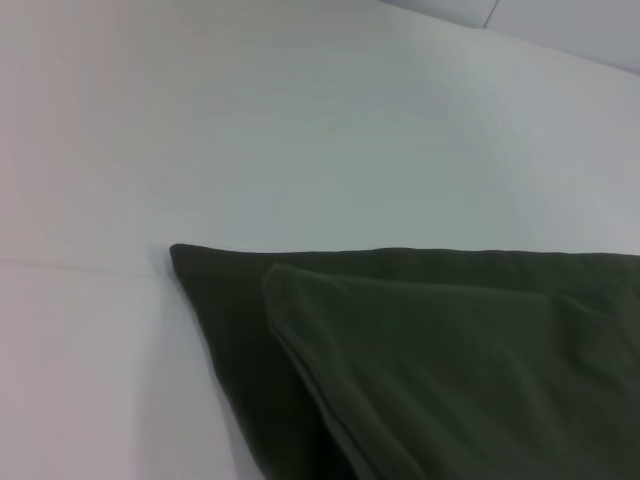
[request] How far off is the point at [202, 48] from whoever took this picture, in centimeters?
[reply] It's 52.9 cm away.
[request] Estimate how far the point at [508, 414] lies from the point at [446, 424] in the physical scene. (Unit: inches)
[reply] I get 1.7 in.
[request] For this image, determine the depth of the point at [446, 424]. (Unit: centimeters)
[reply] The point at [446, 424] sits about 29.7 cm away.
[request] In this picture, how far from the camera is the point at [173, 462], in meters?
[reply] The camera is 0.245 m from the point at [173, 462].
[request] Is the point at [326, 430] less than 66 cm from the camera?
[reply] Yes.
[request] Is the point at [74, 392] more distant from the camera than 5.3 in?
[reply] Yes.
